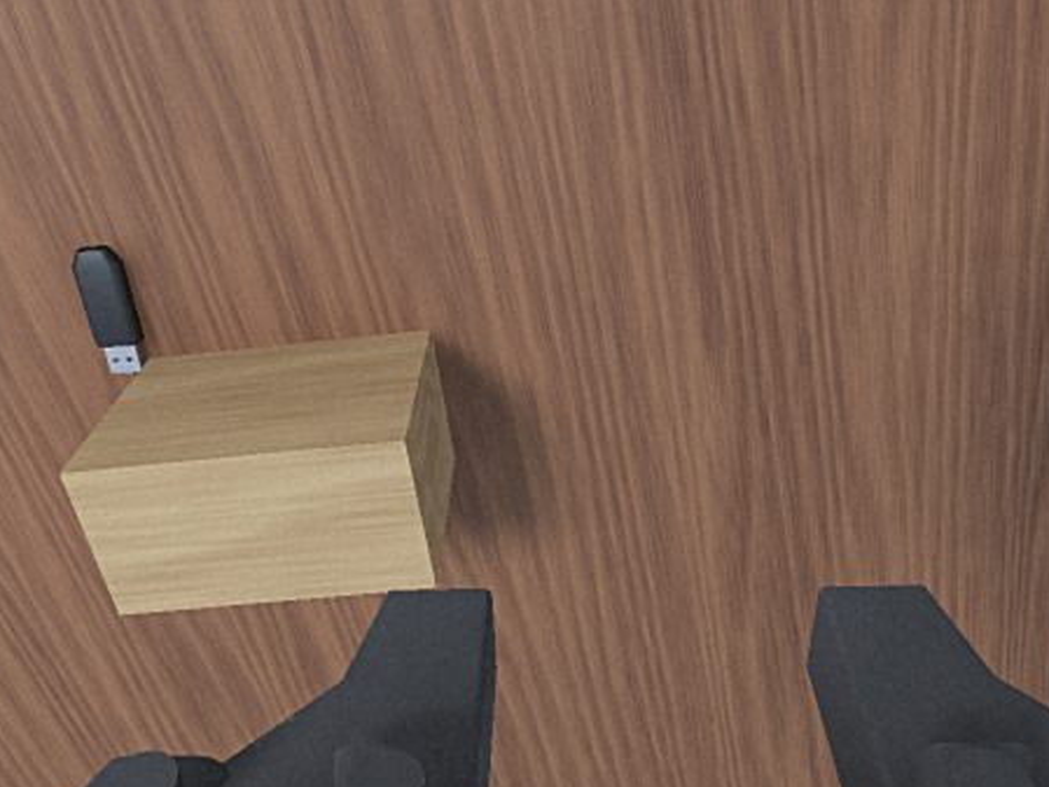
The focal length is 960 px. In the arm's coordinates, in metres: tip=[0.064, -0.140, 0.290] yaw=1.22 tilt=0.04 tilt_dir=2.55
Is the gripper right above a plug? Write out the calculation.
Plug: pixel (110, 307)
Spot straight below the gripper: (571, 43)
Offset right in the image ≈ -0.170 m
Offset up in the image ≈ -0.088 m
Image right, in the arm's axes = (cos(yaw), sin(yaw)) = (cos(1.22), sin(1.22)) = (0.344, 0.939)
Image up, in the arm's axes = (-sin(yaw), cos(yaw)) = (-0.939, 0.344)
Move = offset right × image right + offset up × image up = -0.170 × (0.344, 0.939) + (-0.088) × (-0.939, 0.344) = (0.024, -0.190) m
Target = tip + move = (0.064, -0.140) + (0.024, -0.190) = (0.088, -0.330) m
Distance to move = √(0.024² + (-0.190)²) = 0.192 m
Lined up (within 0.02 m)? 0.192 ≥ 0.02, so no
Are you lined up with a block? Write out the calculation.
Block: pixel (269, 475)
Spot straight below the gripper: (571, 43)
Offset right in the image ≈ -0.099 m
Offset up in the image ≈ -0.117 m
Image right, in the arm's axes = (cos(yaw), sin(yaw)) = (cos(1.22), sin(1.22)) = (0.344, 0.939)
Image up, in the arm's axes = (-sin(yaw), cos(yaw)) = (-0.939, 0.344)
Move = offset right × image right + offset up × image up = -0.099 × (0.344, 0.939) + (-0.117) × (-0.939, 0.344) = (0.076, -0.133) m
Target = tip + move = (0.064, -0.140) + (0.076, -0.133) = (0.140, -0.273) m
Distance to move = √(0.076² + (-0.133)²) = 0.153 m
Lined up (within 0.02 m)? 0.153 ≥ 0.02, so no
